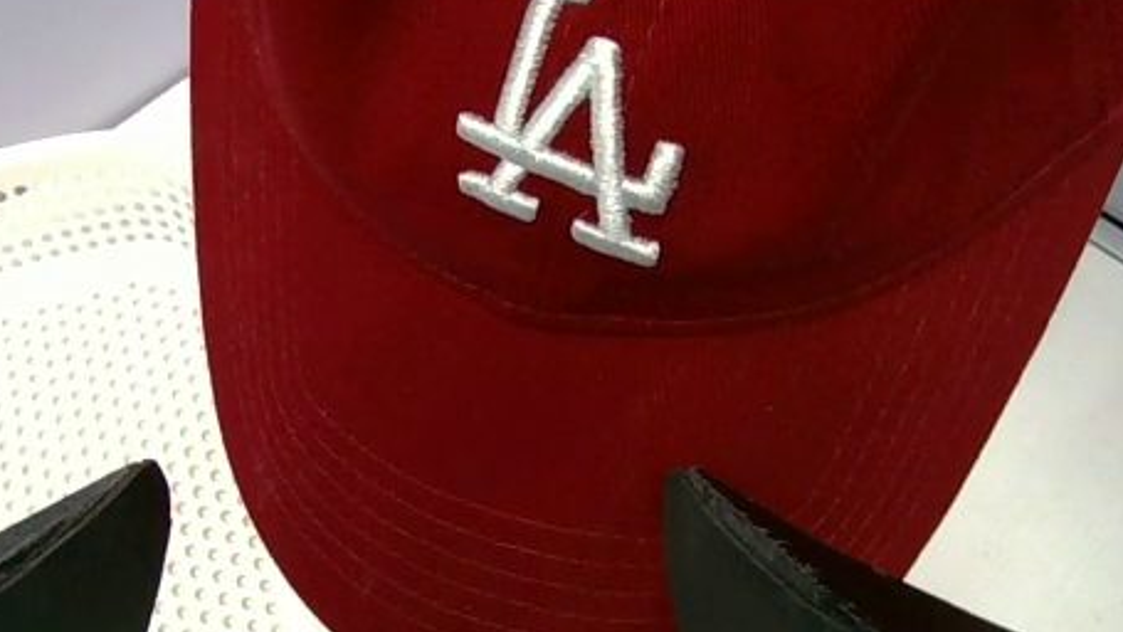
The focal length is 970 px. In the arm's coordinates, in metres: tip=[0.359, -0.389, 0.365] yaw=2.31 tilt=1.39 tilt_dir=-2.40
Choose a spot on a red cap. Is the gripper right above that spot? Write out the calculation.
Red cap: pixel (662, 119)
Spot straight below the gripper: (422, 515)
Error right in the image ≈ 0.032 m
Error up in the image ≈ 0.029 m
Image right, in the arm's axes = (cos(yaw), sin(yaw)) = (cos(2.31), sin(2.31)) = (-0.674, 0.739)
Image up, in the arm's axes = (-sin(yaw), cos(yaw)) = (-0.739, -0.674)
Move = error right · image right + error up · image up = 0.032 · (-0.674, 0.739) + 0.029 · (-0.739, -0.674) = (-0.043, 0.004) m
New position = tip + move = (0.359, -0.389) + (-0.043, 0.004) = (0.316, -0.385) m
Length of the move = √((-0.043)² + 0.004²) = 0.043 m
Lined up (within 0.02 m)? 0.043 ≥ 0.02, so no
